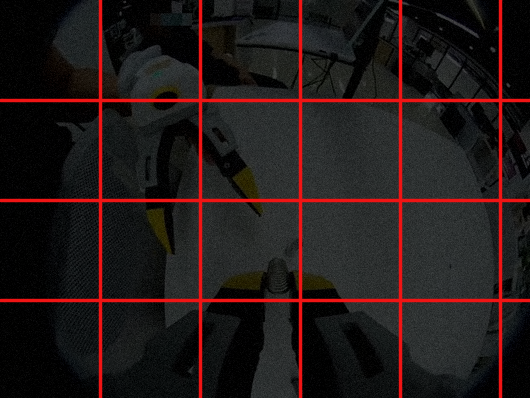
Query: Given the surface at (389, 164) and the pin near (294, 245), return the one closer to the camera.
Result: the pin near (294, 245)
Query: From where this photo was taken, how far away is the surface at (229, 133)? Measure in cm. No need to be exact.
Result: about 17 centimetres
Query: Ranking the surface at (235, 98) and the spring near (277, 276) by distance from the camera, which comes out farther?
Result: the surface at (235, 98)
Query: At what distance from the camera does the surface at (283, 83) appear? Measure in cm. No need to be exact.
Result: about 94 centimetres
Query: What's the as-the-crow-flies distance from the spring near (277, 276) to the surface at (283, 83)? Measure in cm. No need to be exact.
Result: about 113 centimetres
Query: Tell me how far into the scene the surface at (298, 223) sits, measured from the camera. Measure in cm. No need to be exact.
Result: about 25 centimetres
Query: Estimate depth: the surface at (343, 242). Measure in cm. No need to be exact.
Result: about 24 centimetres
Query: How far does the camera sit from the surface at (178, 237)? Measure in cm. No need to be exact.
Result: about 23 centimetres
